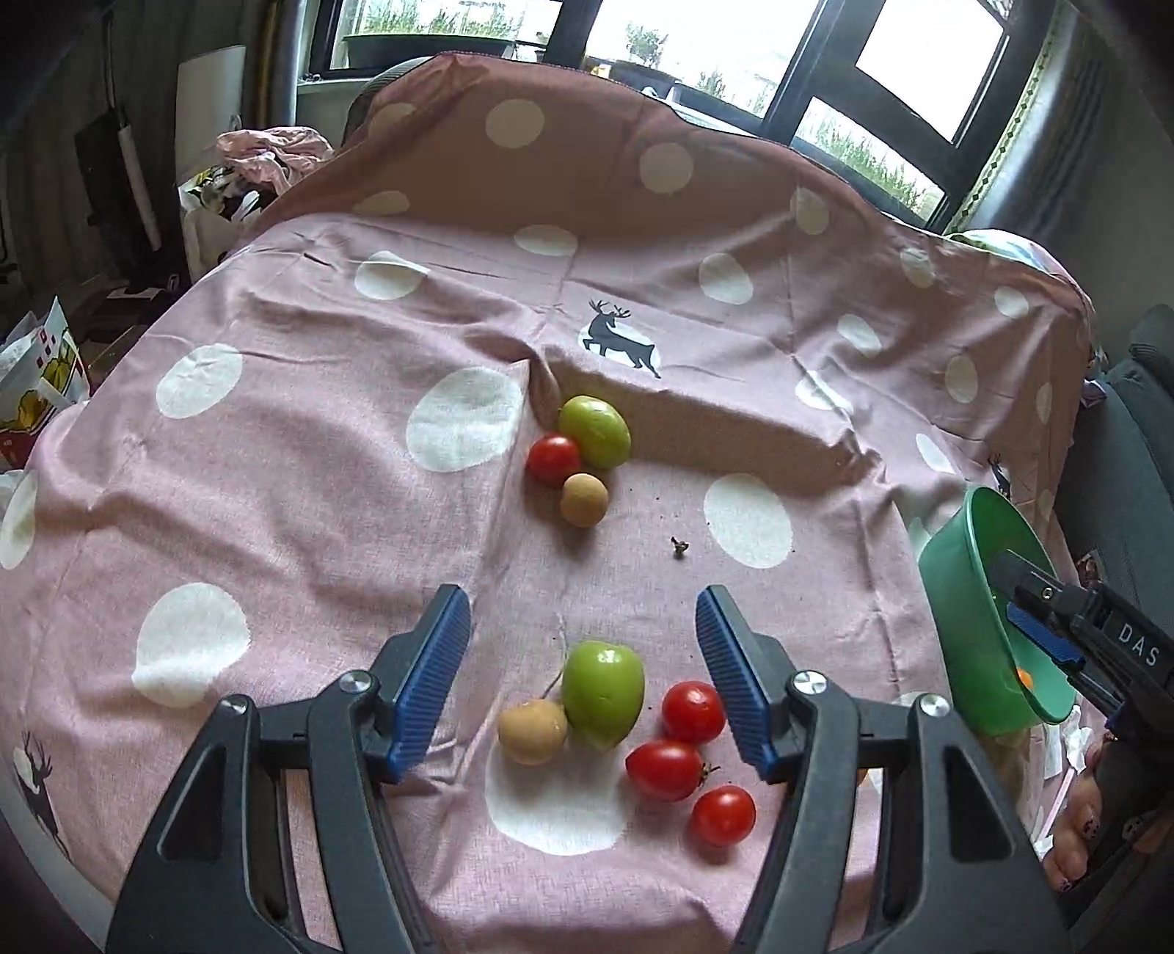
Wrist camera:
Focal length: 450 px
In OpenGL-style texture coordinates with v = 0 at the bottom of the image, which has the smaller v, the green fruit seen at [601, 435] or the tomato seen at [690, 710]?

the tomato

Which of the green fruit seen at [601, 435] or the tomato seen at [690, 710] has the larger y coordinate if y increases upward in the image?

the green fruit

